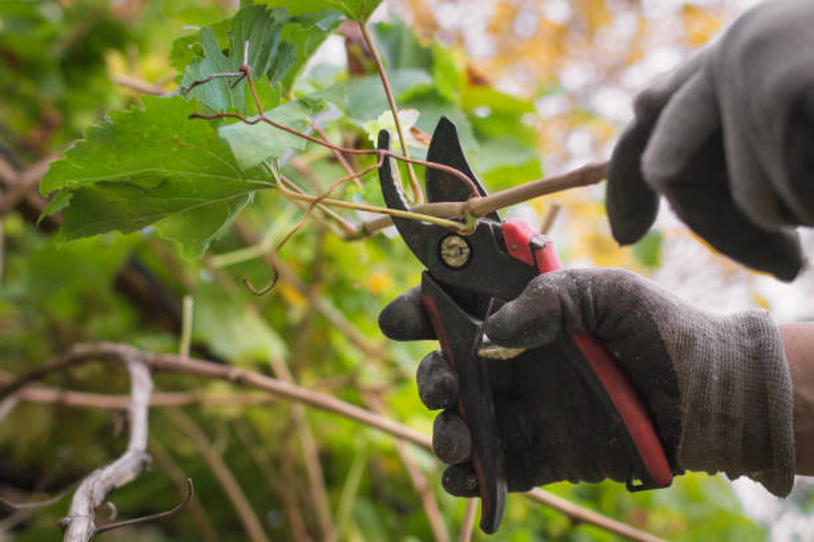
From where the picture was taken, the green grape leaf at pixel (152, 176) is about 35.4 cm away.
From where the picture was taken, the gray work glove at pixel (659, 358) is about 37.0 cm away.
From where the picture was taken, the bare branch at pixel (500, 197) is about 32.2 cm away.
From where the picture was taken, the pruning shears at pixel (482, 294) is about 38.9 cm away.
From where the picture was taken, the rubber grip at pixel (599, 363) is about 36.3 cm away.
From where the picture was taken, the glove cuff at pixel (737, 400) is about 36.7 cm away.
